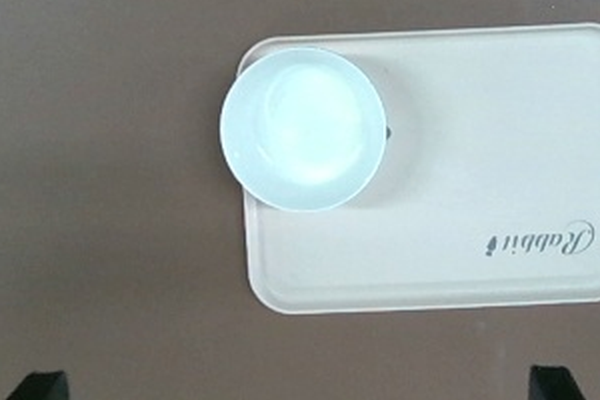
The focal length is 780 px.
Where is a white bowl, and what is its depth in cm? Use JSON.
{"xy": [305, 129], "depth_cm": 59.1}
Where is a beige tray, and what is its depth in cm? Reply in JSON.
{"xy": [507, 183], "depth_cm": 60.9}
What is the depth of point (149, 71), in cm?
60.8
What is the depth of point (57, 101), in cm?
61.1
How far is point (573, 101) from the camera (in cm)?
60.3
